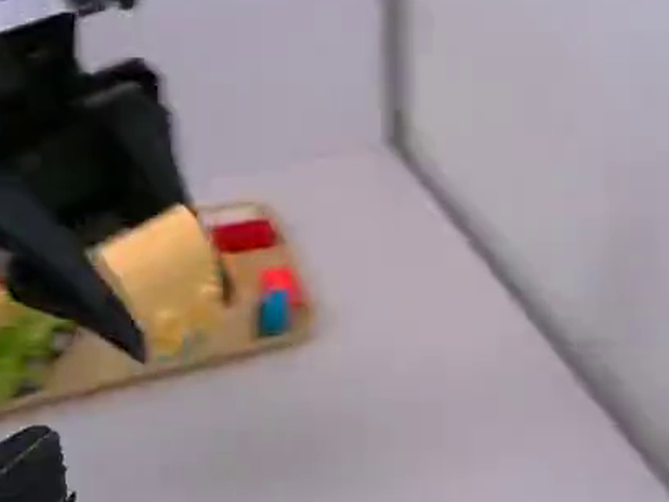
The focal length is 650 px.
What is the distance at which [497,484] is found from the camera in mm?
444

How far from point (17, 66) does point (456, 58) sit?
540 millimetres

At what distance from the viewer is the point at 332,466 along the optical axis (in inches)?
18.43

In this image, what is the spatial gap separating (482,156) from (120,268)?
50.5cm

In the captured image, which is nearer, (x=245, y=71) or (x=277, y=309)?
(x=277, y=309)

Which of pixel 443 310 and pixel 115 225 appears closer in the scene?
pixel 115 225

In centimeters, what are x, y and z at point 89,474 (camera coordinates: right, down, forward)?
(-17.6, 16.1, 47.9)

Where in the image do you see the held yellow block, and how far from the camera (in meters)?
(158, 268), 0.220 meters

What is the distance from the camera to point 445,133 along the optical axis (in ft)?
2.426

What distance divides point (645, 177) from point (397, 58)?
489mm

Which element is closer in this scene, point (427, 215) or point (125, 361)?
point (125, 361)

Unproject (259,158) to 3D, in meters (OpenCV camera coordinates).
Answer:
(-0.105, -0.132, 0.912)

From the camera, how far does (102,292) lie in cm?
22.3

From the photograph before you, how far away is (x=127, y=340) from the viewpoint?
0.224m

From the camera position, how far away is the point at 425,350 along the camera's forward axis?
1.838 feet

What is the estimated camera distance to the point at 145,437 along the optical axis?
0.504 m

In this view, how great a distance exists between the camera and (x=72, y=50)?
0.730 feet

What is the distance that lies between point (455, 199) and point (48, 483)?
679mm
